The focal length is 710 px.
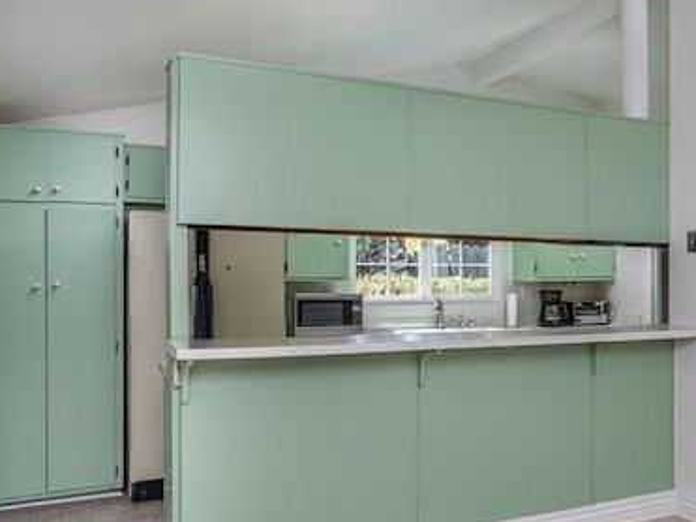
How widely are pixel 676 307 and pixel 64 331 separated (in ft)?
11.3

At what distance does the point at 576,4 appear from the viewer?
444cm

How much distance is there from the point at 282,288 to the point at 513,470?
2.02 metres

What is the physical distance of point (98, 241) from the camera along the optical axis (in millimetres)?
4292

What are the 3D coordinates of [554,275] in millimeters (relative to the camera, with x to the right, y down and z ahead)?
(1672, 115, 5649)

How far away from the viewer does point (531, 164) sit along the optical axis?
11.6ft

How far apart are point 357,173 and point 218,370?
1.03m

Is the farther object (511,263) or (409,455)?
(511,263)

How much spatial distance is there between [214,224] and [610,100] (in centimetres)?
447

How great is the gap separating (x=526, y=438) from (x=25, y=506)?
283cm

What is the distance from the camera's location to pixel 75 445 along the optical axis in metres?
4.22

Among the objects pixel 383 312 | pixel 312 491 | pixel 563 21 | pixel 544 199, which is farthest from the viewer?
pixel 383 312

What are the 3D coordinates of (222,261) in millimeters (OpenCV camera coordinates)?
(-784, 8, 4581)

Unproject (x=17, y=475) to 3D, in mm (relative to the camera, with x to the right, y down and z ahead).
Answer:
(-1821, 1195, 4101)

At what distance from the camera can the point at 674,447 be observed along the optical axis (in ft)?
12.4

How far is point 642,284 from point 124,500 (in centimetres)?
326

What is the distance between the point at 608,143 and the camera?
12.3 ft

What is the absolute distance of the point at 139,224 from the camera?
168 inches

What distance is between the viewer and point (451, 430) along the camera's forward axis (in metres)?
3.27

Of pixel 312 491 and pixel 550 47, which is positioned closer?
pixel 312 491

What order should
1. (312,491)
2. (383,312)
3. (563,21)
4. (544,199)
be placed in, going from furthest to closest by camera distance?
(383,312) > (563,21) > (544,199) > (312,491)

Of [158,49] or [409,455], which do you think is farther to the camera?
[158,49]

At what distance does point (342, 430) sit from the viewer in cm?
307
